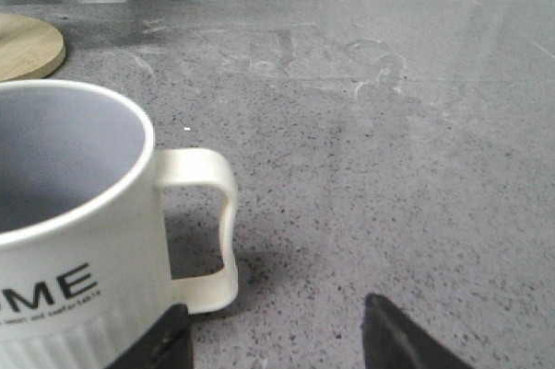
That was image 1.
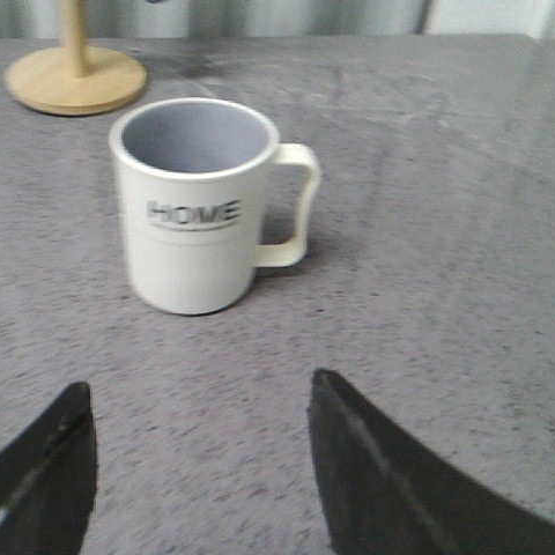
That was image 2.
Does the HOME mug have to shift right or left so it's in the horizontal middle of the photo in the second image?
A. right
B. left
A. right
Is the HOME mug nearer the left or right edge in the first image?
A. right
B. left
B. left
